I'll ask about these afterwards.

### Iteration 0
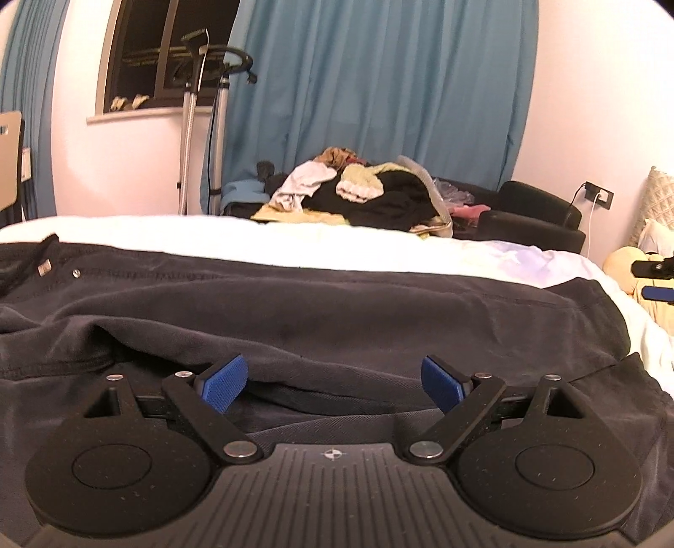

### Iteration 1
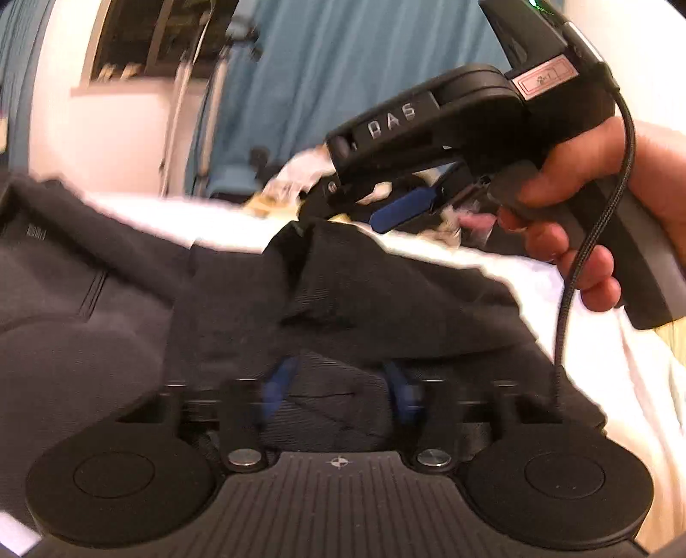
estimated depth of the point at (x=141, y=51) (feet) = 3
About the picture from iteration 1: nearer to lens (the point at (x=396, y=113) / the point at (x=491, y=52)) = point at (x=396, y=113)
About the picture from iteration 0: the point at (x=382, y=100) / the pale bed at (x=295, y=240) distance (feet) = 4
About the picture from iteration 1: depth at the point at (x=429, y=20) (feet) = 4
